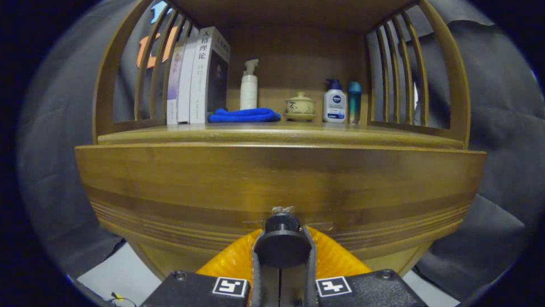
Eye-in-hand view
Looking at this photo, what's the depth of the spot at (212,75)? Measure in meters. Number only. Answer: 0.357
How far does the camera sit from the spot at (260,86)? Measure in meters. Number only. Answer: 0.471
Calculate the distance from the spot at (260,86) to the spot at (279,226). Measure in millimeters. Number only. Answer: 450
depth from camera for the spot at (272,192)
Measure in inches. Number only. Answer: 5.5
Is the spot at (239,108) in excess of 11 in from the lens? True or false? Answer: true
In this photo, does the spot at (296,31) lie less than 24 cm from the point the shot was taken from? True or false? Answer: false
